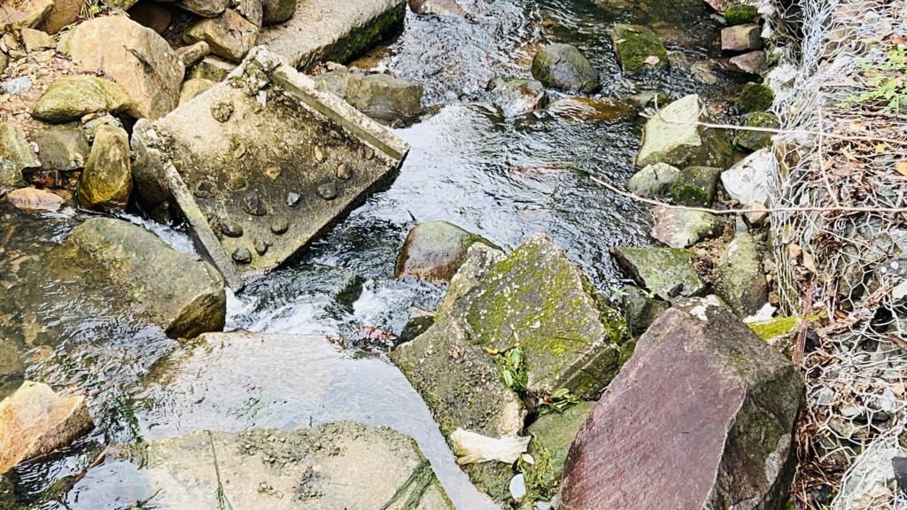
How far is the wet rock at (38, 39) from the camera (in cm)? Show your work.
Opposite edges: (21, 40), (55, 40)
True size ≈ 29.6 cm
Apparent size = 55 - 21 = 34 px
Focal length ≈ 680 px
Depth = focal length * true size / apparent size = 680 * 29.6 / 34 = 592.0 cm
